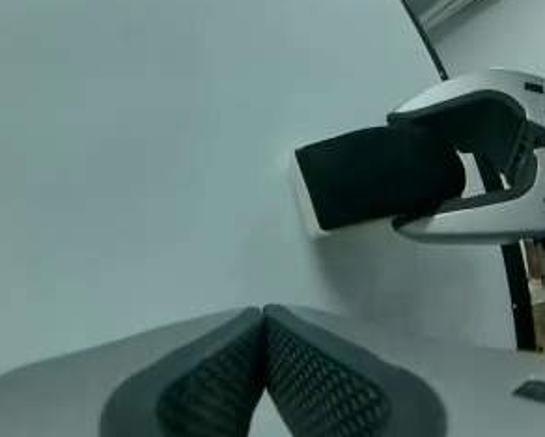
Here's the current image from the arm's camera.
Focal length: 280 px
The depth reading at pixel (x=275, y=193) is 170 millimetres.
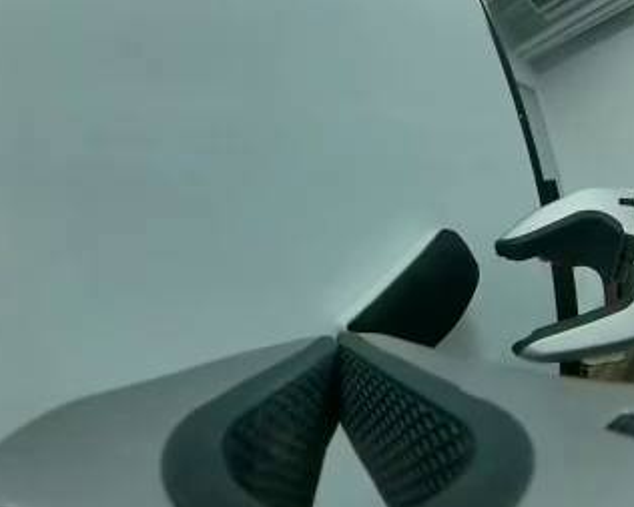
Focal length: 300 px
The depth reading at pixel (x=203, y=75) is 177 millimetres.
